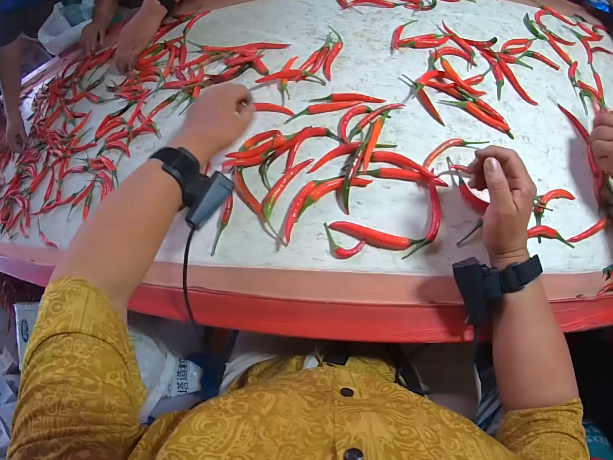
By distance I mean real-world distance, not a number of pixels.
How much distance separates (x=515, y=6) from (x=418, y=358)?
68.1 cm

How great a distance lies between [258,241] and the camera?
40.2 centimetres

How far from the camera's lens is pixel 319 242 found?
39.0 centimetres

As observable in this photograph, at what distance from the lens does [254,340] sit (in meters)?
0.524

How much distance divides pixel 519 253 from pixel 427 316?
12.4 centimetres

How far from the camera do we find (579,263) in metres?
0.316

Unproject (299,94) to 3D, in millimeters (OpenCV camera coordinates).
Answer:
(-10, -200, 443)

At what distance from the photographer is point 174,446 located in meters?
0.166

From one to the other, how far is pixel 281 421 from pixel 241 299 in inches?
7.51

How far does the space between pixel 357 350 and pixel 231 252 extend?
0.224m

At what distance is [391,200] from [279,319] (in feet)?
0.644

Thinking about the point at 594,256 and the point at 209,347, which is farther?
the point at 209,347

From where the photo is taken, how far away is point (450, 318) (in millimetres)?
326

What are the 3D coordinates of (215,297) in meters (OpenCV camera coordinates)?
(-0.112, 0.084, 0.377)

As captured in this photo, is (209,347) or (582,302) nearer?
(582,302)

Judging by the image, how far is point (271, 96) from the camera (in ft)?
1.468

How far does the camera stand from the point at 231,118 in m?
0.363

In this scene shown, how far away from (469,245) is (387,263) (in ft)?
0.353

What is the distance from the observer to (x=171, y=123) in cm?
47.3

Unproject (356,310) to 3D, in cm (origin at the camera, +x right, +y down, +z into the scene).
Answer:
(5.7, 9.0, 34.8)

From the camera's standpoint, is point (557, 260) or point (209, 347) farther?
point (209, 347)
